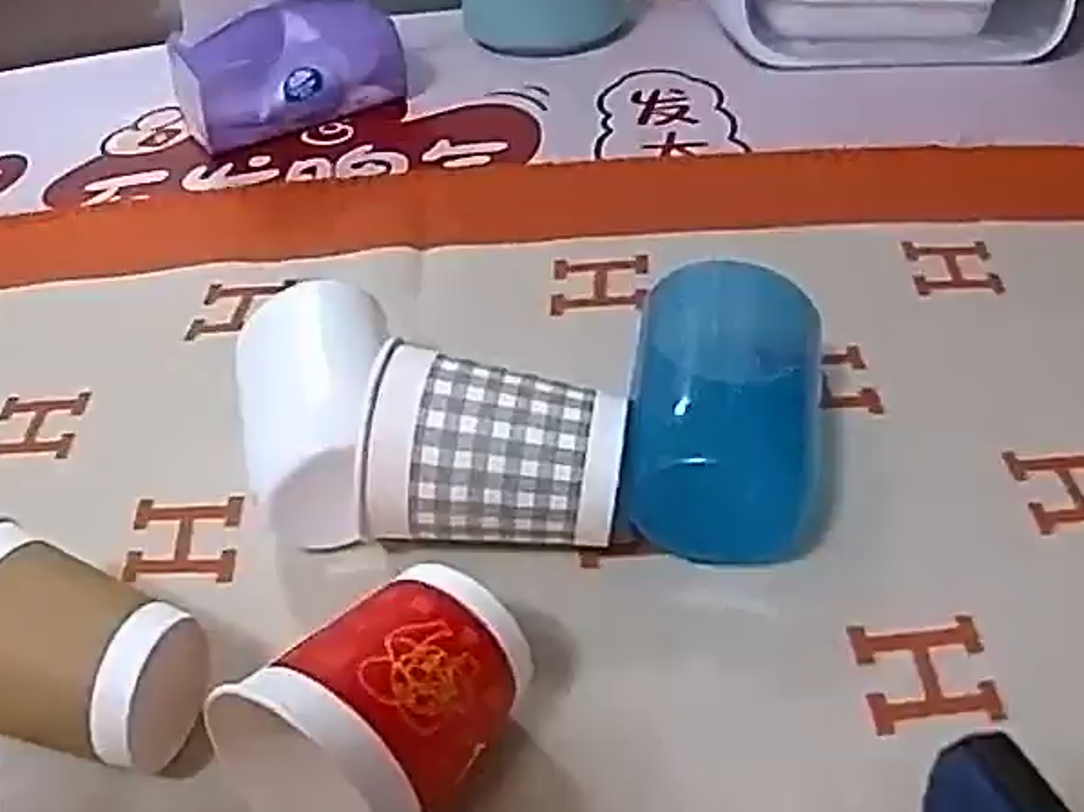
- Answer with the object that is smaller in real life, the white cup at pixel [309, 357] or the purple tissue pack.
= white cup
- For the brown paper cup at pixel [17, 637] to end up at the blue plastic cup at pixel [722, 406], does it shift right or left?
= right
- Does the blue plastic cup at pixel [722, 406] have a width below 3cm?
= no
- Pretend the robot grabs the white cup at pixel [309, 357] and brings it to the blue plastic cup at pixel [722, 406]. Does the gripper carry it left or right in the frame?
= right
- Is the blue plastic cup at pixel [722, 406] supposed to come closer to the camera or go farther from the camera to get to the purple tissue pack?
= farther
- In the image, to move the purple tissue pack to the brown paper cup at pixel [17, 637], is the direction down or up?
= down
